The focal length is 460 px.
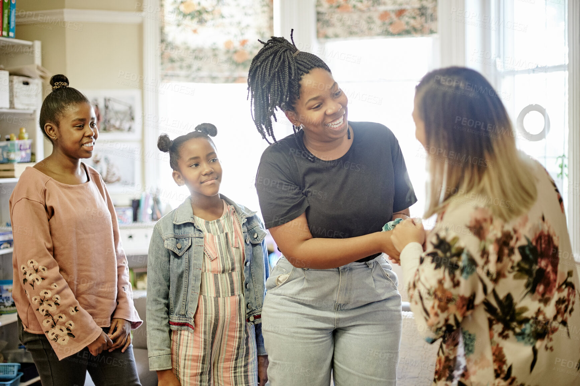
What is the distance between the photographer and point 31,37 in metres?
3.42

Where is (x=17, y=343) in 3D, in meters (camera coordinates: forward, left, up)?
(2.85, 1.69, -0.94)

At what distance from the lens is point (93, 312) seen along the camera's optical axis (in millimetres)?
1559

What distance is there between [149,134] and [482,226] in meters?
2.96

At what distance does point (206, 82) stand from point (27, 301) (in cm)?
227

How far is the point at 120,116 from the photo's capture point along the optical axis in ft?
11.2

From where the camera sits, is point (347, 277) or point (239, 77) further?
point (239, 77)

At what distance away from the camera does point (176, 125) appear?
11.5 feet

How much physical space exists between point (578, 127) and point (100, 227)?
2.30 metres

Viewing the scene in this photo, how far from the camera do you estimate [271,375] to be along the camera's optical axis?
1.27 m

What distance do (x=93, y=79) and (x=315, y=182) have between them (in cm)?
272

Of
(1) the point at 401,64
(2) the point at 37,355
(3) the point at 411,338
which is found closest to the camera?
(2) the point at 37,355

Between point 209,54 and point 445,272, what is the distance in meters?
2.92

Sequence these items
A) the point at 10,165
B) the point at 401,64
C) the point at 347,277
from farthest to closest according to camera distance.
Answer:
the point at 401,64, the point at 10,165, the point at 347,277

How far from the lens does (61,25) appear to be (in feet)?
11.0

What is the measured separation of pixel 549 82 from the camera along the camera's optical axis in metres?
2.59

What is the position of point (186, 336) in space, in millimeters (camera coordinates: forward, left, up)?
(1447, 325, -452)

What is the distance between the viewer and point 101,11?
11.0 ft

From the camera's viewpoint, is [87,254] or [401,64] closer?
[87,254]

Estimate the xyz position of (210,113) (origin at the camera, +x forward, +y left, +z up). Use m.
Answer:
(3.54, 0.61, 0.61)

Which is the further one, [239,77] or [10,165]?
[239,77]

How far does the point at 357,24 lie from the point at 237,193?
152cm

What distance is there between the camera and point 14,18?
2.78 meters
